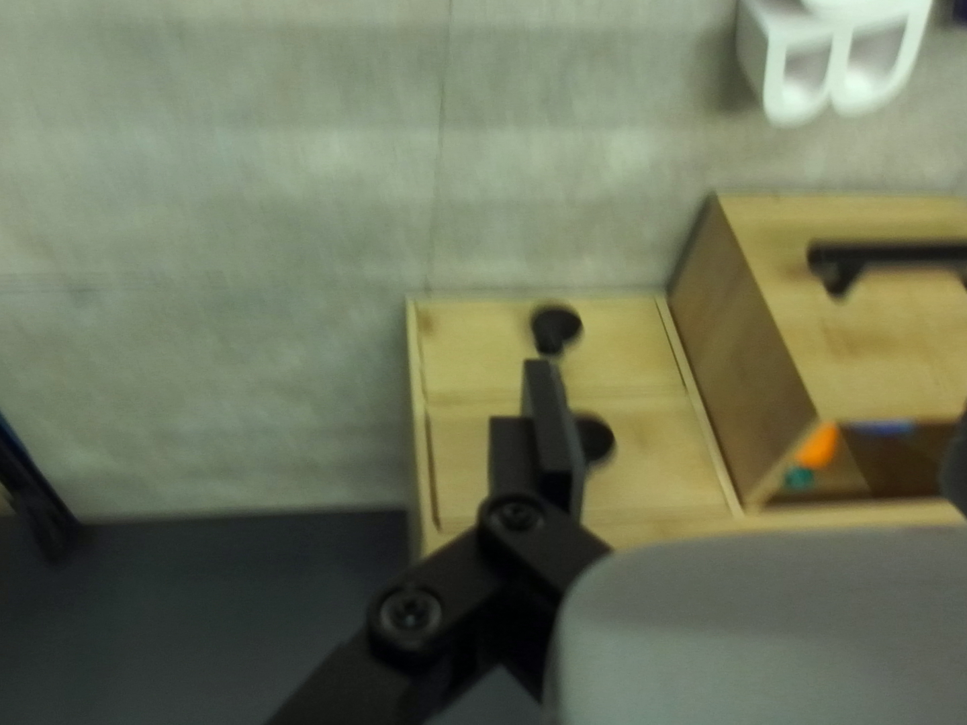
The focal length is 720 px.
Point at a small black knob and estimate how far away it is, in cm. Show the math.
Location: (556, 321)
Opposite edges: (531, 330), (581, 330)
Apparent span = 581 - 531 = 50 px
True span ≈ 2.9 cm
Depth = focal length × true span / apparent span = 720 × 2.9 / 50 = 41.8 cm
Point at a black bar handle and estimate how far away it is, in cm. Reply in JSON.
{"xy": [838, 260], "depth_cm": 33.4}
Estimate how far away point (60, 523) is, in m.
0.625
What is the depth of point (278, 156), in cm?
36.7
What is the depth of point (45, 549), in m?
0.607
